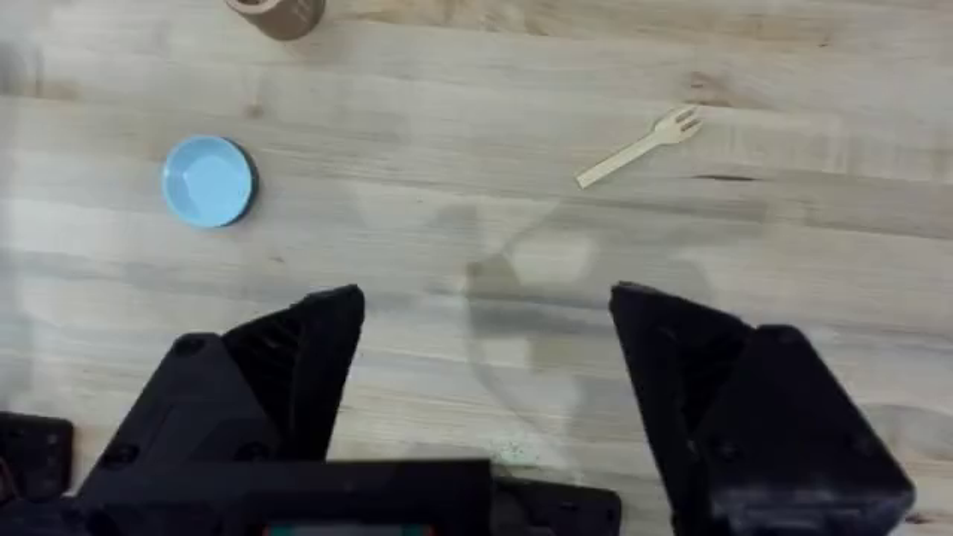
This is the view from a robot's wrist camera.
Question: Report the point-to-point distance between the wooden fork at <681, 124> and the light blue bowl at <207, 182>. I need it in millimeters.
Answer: About 409 millimeters

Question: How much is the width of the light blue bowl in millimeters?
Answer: About 81 millimeters

